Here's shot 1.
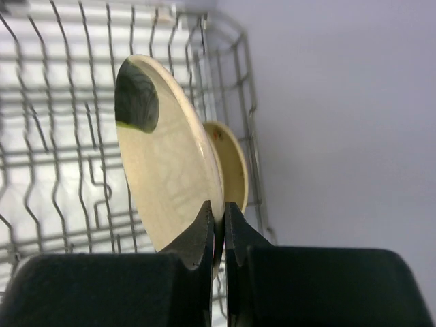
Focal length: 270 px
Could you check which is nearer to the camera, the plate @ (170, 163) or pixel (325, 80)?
plate @ (170, 163)

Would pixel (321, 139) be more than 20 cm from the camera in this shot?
Yes

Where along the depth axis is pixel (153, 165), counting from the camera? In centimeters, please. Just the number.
21.6

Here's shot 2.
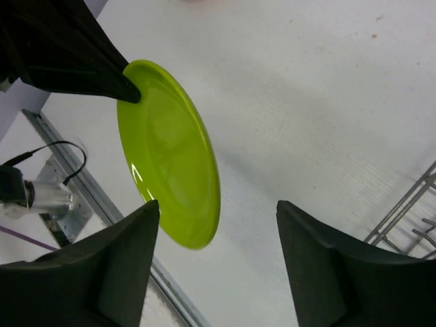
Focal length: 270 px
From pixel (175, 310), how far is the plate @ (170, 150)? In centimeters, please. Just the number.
31.4

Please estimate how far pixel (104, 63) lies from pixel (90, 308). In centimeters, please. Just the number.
17.6

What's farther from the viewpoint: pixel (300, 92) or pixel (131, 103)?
pixel (300, 92)

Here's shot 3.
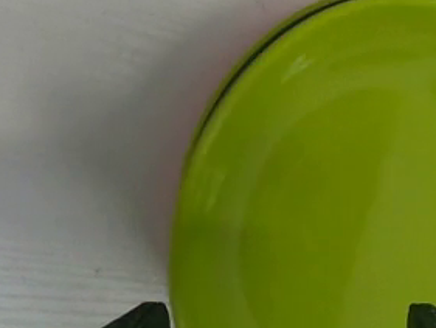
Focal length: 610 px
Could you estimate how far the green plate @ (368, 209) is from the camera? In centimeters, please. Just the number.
21.6

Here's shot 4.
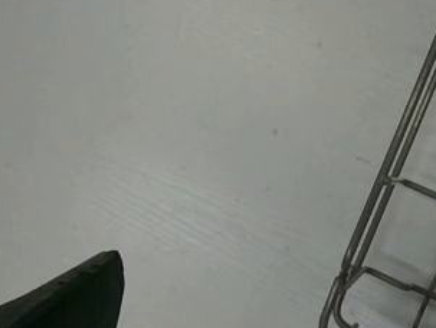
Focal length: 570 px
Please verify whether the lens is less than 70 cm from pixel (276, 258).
Yes

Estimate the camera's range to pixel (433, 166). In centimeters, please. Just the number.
33.3

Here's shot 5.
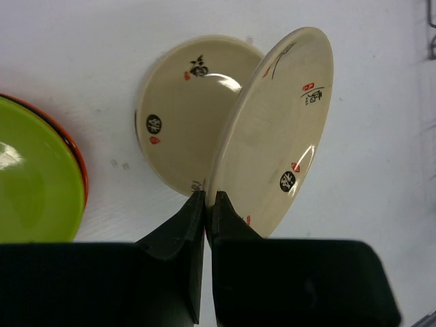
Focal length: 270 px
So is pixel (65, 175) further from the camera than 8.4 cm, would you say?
Yes

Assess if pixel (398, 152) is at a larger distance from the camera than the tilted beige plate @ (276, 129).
Yes

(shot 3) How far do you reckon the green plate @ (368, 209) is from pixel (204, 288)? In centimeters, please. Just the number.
6.6

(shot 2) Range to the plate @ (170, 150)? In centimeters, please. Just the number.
25.2

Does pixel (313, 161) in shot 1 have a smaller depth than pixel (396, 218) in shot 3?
No

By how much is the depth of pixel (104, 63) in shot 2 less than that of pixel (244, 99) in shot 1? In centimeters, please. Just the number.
20.1

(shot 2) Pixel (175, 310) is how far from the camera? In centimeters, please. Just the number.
43.7

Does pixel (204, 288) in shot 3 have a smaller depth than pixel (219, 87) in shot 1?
Yes

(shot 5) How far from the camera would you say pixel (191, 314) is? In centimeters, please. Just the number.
9.3

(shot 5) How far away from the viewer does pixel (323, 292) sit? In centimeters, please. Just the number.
3.0

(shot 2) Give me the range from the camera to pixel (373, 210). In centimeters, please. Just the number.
34.4

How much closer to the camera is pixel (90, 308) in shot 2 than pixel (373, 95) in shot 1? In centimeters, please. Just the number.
14.9

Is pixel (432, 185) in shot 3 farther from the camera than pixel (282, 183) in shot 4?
No

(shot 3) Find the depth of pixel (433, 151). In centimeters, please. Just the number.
21.6

